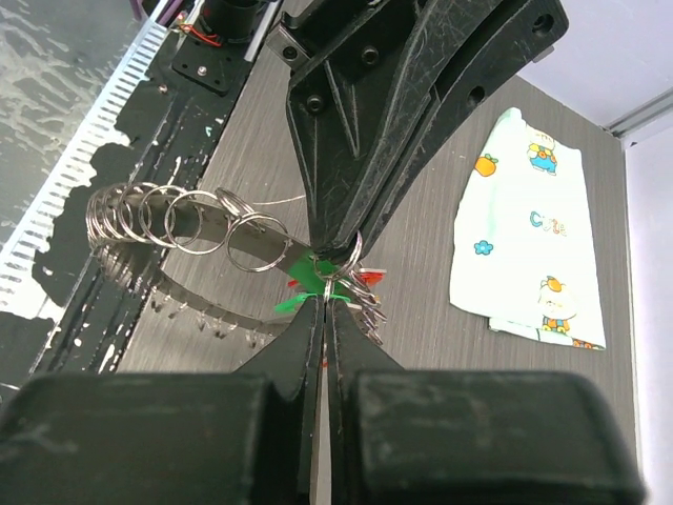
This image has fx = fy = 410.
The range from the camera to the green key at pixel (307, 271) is 15.5 cm.
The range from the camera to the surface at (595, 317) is 63.9 cm.
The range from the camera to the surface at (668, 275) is 67.5 cm.
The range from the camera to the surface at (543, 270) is 61.9 cm.
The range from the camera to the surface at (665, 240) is 70.1 cm.
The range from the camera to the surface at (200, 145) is 47.2 cm.
